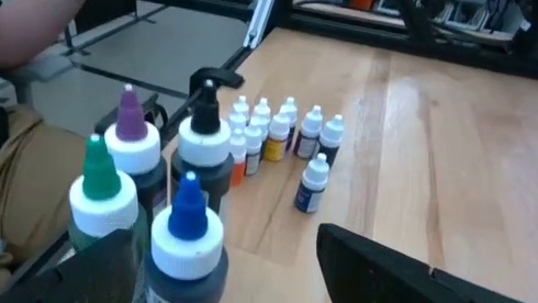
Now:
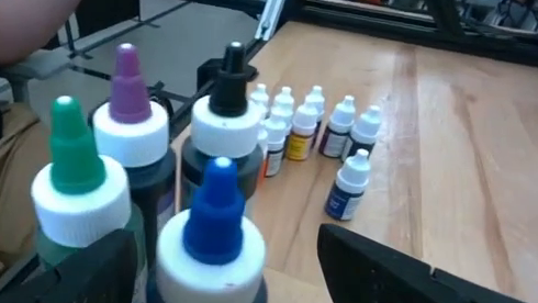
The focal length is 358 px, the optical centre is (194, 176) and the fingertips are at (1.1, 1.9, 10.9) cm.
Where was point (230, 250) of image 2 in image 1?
[199, 232]
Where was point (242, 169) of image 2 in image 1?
[216, 174]
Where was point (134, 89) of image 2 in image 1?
[134, 117]
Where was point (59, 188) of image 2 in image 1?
[88, 196]
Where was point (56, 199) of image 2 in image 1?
[86, 203]
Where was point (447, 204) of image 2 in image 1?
[398, 198]
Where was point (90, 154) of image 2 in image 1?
[111, 173]
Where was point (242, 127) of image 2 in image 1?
[215, 143]
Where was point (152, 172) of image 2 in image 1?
[149, 177]
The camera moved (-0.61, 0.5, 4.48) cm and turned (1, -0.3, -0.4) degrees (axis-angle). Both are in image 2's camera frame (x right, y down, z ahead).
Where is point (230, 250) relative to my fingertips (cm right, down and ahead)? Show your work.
In image 1: (199, 232)
Lens distortion: small
With the camera's turn undone = (199, 232) rotated by (-1, 0.3, 0.4) degrees = (200, 238)
Parallax in x = 200 − 230 = -30 px
Pixels from centre = 200 − 194 = 6 px
Depth = (focal length × move right − pixels from centre × move ahead) ÷ parallax = (358 × (-0.61) − 6 × 4.48) ÷ (-30) = (-218.38 − 26.88) ÷ (-30) = -245.26 ÷ (-30) = 8.2 cm
Right of the camera = (x − centre x) × depth ÷ focal length = (230 − 194) × 8.2 ÷ 358 = 0.8 cm
Down from the camera = (y − centre y) × depth ÷ focal length = (250 − 176) × 8.2 ÷ 358 = 1.7 cm
Offset = (right, down, depth) − fingertips = (0.8, 1.7, 8.2) − (1.1, 1.9, 10.9) = (-0.3, -0.2, -2.7) cm
Would the fingertips close on that exact spot? maybe
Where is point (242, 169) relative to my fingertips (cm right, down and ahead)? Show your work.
In image 1: (216, 174)
Lens distortion: small
With the camera's turn undone = (216, 174) rotated by (-1, 0.3, 0.4) degrees = (218, 180)
Parallax in x = 218 − 242 = -24 px
Pixels from centre = 218 − 194 = 24 px
Depth = (focal length × move right − pixels from centre × move ahead) ÷ parallax = (358 × (-0.61) − 24 × 4.48) ÷ (-24) = (-218.38 − 107.52) ÷ (-24) = -325.9 ÷ (-24) = 13.6 cm
Right of the camera = (x − centre x) × depth ÷ focal length = (242 − 194) × 13.6 ÷ 358 = 1.8 cm
Down from the camera = (y − centre y) × depth ÷ focal length = (169 − 176) × 13.6 ÷ 358 = -0.3 cm
Offset = (right, down, depth) − fingertips = (1.8, -0.3, 13.6) − (1.1, 1.9, 10.9) = (0.7, -2.2, 2.7) cm
Would the fingertips close on that exact spot? no
